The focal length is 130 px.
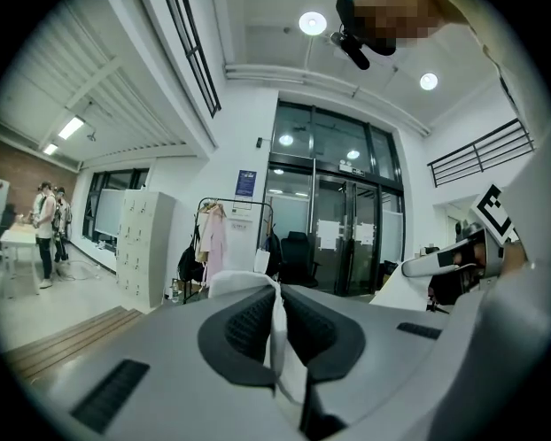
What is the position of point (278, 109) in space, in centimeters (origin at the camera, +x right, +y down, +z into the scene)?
(7.8, -296.2, 295.7)

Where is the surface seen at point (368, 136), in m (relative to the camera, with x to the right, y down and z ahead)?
(2.660, -2.390, 2.984)

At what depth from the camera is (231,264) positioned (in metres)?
2.123

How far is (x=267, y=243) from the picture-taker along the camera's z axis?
67.22 inches

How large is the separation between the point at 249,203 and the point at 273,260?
3.289 feet

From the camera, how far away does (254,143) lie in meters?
2.329

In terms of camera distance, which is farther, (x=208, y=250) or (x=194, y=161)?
(x=194, y=161)

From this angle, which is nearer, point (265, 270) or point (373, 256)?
point (265, 270)

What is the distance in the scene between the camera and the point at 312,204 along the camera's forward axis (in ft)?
8.363

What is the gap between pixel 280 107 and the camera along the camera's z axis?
116.96 inches

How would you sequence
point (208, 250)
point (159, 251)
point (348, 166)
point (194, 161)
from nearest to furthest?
1. point (208, 250)
2. point (159, 251)
3. point (194, 161)
4. point (348, 166)

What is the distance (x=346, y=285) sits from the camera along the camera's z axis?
2479 millimetres

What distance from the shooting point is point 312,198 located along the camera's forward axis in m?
2.569

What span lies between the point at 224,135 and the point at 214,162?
25.56 inches

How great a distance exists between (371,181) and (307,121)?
7.239 ft

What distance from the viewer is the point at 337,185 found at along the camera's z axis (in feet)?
9.025

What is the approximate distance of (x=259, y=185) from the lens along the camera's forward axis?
7.337ft

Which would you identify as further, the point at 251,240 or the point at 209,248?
the point at 251,240

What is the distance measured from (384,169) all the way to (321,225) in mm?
2518

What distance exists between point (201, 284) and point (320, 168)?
9.666 ft

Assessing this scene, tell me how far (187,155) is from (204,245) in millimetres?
1988

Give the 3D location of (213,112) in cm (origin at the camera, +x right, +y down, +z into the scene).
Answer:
(-130.1, -228.8, 221.7)

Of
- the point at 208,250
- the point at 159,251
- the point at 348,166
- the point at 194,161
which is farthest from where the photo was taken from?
the point at 348,166
